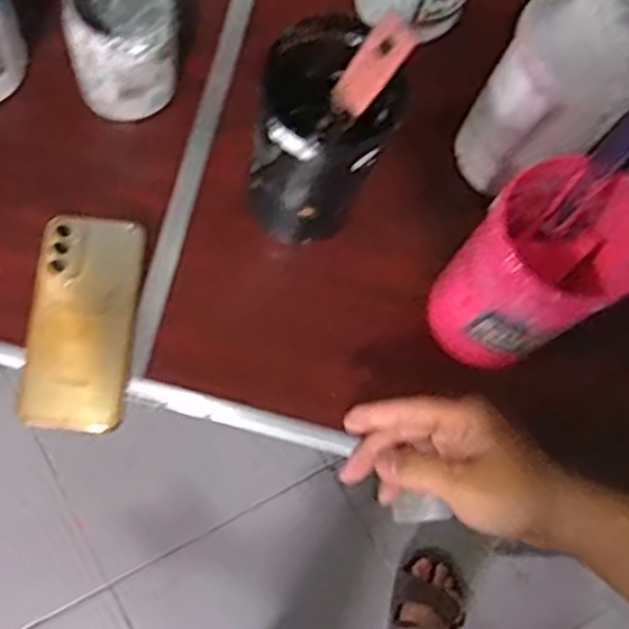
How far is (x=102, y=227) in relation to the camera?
591mm

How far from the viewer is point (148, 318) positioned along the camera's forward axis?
58.2cm

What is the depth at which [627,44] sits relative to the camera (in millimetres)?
568

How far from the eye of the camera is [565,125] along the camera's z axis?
0.565 meters

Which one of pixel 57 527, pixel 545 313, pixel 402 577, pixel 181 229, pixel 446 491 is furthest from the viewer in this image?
pixel 57 527

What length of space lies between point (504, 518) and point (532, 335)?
0.164m

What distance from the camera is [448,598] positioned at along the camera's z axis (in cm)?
116.4

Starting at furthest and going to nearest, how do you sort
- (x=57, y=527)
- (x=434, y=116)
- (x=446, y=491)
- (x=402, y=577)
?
(x=57, y=527), (x=402, y=577), (x=434, y=116), (x=446, y=491)

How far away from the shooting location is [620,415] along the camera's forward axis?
0.734 m

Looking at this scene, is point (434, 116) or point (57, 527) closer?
point (434, 116)

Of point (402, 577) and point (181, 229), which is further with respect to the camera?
point (402, 577)

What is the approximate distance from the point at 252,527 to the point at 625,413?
63.6 cm

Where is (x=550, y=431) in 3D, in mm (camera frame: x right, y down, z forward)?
(220, 116, 780)

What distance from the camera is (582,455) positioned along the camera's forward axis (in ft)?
2.519

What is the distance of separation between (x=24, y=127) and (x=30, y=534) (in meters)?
0.915

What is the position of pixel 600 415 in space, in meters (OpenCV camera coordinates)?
(0.252, 0.095, 0.745)

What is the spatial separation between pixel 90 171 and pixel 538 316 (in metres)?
0.363

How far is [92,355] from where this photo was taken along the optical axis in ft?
1.846

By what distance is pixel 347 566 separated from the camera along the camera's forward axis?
1188 mm

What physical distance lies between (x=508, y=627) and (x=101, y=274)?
867 mm

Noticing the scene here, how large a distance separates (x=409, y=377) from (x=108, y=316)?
241 mm

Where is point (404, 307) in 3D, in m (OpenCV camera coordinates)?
(0.065, -0.003, 0.621)
